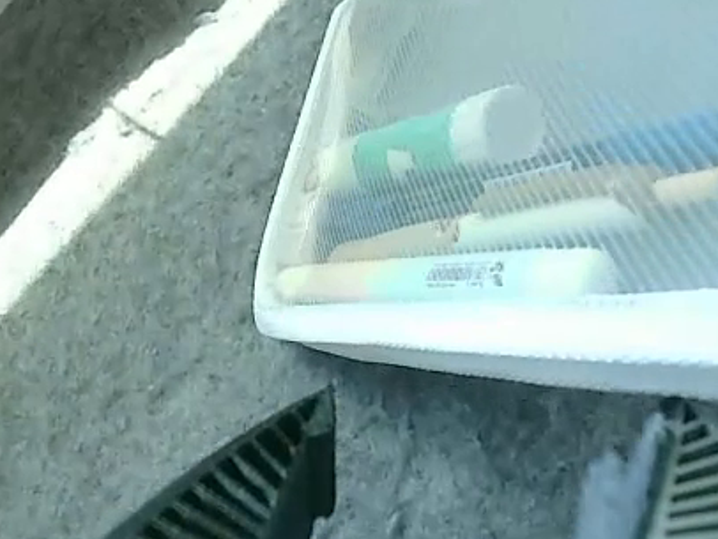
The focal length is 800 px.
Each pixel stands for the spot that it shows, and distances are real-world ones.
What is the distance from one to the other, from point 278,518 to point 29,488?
23.1cm

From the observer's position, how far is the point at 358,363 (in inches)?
10.07

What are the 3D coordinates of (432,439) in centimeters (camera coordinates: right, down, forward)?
(2.2, 5.0, 23.6)

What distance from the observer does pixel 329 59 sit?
0.934 feet

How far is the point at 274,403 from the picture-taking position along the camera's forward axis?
0.26 meters

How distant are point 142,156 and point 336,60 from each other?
9.9cm

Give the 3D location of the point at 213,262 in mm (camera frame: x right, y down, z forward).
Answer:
(-54, -3, 296)

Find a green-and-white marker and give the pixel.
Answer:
(430, 138)

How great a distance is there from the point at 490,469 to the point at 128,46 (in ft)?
0.81

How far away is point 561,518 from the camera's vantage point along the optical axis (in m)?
0.21

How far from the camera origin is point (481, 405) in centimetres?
23.3

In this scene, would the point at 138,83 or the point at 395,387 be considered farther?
the point at 138,83

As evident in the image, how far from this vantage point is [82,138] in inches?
13.78

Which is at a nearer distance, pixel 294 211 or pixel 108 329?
pixel 294 211

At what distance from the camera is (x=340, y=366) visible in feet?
0.85

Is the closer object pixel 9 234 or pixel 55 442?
pixel 55 442

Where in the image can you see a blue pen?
(669, 138)

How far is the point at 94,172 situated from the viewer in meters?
0.34

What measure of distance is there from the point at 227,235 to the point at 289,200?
0.04m
